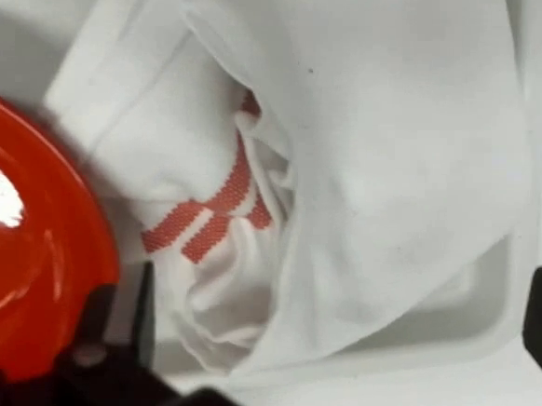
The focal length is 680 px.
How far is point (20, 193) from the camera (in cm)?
29.1
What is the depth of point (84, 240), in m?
0.273
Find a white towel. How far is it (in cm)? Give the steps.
Pixel: (326, 187)
Edges: (82, 160), (519, 94)
Span in the image = sqrt((519 - 82)^2 + (160 - 94)^2) = 442 px
Actual span ≈ 18.1 cm
Depth = focal length * actual span / span in the image = 680 * 18.1 / 442 = 27.8 cm
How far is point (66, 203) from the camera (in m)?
0.269
